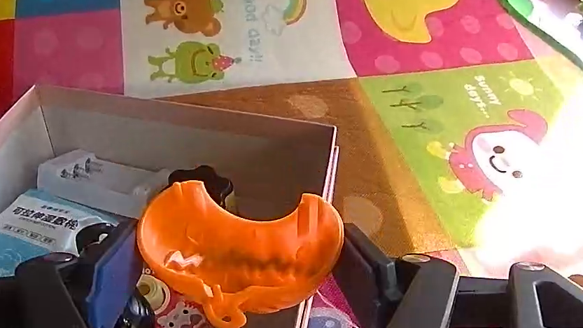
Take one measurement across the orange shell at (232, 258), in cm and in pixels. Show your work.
Physical span ≈ 4.7 cm
Opposite edges: (137, 248), (331, 270)
Span in the image = √((331 - 137)² + (270 - 248)²) = 195 px
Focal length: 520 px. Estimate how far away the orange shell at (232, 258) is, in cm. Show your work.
Depth = focal length × physical span / span in the image = 520 × 4.7 / 195 = 12.5 cm
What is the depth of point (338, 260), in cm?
12.0
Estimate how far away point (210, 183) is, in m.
0.285
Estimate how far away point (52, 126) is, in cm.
33.6
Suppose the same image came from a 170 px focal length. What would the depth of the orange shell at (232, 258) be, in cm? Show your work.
Depth = focal length × physical span / span in the image = 170 × 4.7 / 195 = 4.1 cm
